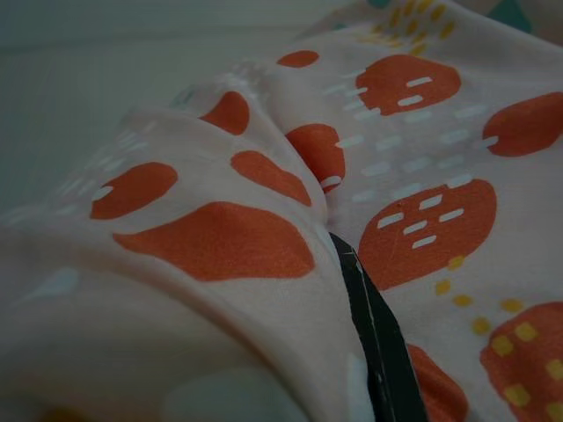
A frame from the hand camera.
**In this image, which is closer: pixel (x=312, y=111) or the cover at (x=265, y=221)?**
The cover at (x=265, y=221)

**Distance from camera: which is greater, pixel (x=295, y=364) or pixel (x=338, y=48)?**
Pixel (x=338, y=48)

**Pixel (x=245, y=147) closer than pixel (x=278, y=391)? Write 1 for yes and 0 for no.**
0

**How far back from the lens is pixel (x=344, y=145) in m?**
0.11 m

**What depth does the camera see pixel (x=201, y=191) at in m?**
0.07 m

